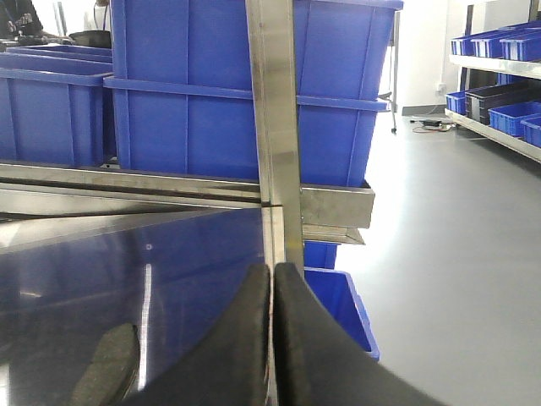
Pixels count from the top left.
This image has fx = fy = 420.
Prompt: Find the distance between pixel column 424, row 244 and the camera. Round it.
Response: approximately 232 cm

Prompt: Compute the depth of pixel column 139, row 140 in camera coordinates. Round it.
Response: approximately 72 cm

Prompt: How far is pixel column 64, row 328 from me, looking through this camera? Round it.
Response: approximately 39 cm

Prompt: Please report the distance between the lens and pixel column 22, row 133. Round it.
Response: approximately 72 cm

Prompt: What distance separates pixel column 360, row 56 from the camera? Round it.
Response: approximately 68 cm

